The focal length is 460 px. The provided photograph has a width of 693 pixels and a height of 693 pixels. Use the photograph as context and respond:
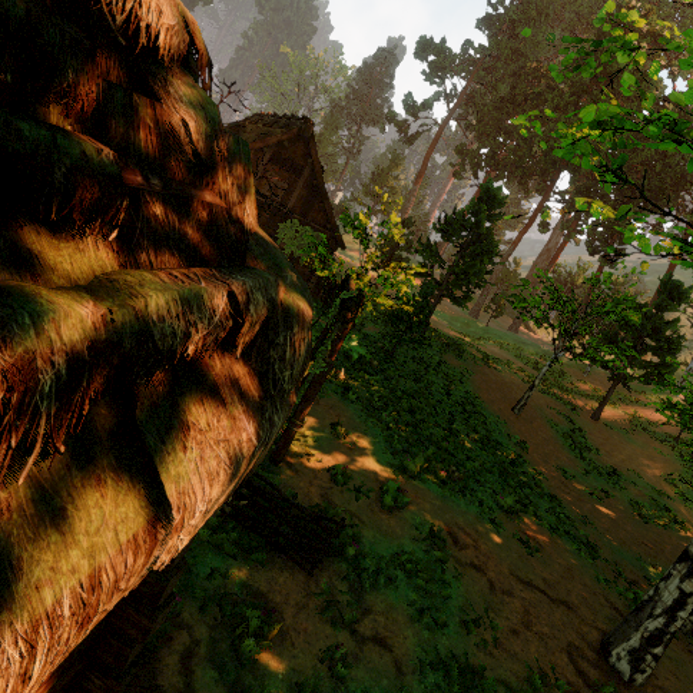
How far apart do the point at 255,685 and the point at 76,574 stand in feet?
17.7

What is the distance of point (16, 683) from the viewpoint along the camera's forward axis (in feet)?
4.74

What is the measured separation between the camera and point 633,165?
37.0m

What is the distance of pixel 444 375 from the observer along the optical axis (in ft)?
65.8

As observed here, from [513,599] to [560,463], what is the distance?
1079 cm

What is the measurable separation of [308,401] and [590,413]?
2273 centimetres

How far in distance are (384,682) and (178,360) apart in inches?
260

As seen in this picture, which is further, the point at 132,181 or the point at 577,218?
the point at 577,218

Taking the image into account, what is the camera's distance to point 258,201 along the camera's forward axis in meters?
22.0

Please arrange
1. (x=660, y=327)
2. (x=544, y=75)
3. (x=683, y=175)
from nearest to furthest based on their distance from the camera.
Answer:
(x=660, y=327) < (x=683, y=175) < (x=544, y=75)

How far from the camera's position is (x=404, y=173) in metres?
75.5

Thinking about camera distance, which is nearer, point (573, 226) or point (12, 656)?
point (12, 656)

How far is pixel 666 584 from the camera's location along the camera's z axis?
8.36 meters

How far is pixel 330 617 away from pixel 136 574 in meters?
6.29

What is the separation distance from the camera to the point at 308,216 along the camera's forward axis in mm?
23574

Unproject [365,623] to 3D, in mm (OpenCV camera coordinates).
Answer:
(337, 4235, 7546)

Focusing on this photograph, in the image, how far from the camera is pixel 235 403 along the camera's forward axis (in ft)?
8.49

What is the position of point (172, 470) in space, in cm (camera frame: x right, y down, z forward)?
(-72, 51, 205)

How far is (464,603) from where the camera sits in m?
8.66

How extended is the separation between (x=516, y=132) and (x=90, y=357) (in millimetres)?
44501

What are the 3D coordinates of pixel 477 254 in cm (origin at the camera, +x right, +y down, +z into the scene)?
(681, -485, 2286)

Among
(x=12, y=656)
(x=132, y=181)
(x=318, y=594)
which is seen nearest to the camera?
(x=12, y=656)
